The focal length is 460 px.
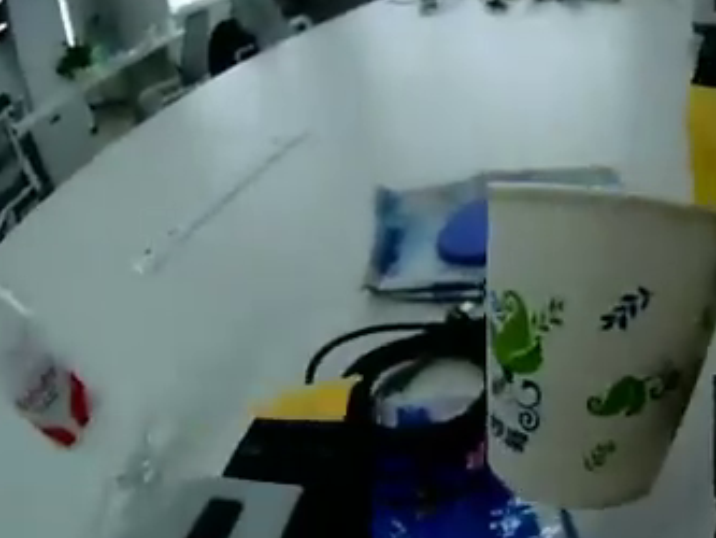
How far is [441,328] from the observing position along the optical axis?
260mm

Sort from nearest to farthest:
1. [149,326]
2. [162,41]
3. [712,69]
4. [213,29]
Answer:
[712,69] → [149,326] → [213,29] → [162,41]

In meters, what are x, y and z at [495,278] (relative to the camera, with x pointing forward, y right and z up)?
(0.109, 0.034, -0.003)

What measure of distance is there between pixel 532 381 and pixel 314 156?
0.468 metres

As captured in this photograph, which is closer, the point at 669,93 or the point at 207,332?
the point at 207,332

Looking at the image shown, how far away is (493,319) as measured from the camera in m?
0.112

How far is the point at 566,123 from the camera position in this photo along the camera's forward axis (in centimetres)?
43.2

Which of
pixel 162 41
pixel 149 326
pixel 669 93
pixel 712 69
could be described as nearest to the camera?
pixel 712 69

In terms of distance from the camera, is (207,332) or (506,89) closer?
(207,332)

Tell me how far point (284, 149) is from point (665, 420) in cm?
54.9

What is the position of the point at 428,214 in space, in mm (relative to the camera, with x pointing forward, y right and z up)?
(355, 56, 43)

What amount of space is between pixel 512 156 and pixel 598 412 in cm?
36.4

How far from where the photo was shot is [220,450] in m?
0.268

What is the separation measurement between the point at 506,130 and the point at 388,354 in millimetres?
308

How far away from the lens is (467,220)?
333 millimetres

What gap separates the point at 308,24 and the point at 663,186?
2.135 metres

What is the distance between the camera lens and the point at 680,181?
1.006 ft

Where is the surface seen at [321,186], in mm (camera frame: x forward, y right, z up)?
(474, -40, 83)

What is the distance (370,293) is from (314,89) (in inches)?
20.97

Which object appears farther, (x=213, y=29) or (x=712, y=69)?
(x=213, y=29)

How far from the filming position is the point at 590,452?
0.316 feet

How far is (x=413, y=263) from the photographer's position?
12.78 inches

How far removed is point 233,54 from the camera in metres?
2.302
